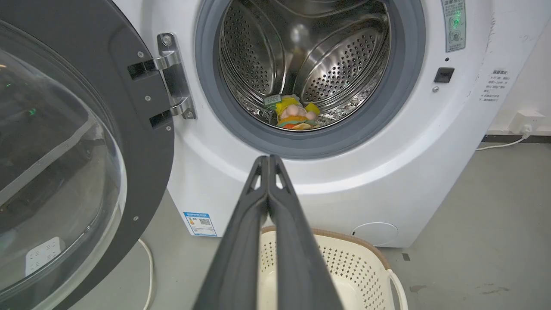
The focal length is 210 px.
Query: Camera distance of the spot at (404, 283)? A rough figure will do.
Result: The distance from the camera to the spot at (404, 283) is 506 millimeters.
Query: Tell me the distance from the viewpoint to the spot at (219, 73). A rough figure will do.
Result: Seen from the camera, the spot at (219, 73) lies at a depth of 362 millimeters.
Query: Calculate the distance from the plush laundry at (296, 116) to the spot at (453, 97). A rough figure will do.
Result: A string stretched from the plush laundry at (296, 116) to the spot at (453, 97) would measure 314 millimeters.
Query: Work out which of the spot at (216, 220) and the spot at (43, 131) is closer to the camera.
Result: Of the spot at (216, 220) and the spot at (43, 131), the lower depth value goes to the spot at (43, 131).
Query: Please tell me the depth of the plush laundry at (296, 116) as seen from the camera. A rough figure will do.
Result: The plush laundry at (296, 116) has a depth from the camera of 536 millimeters.
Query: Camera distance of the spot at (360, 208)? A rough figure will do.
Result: In this image, the depth of the spot at (360, 208) is roughly 462 millimeters.
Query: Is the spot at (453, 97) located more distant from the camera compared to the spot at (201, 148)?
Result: No.
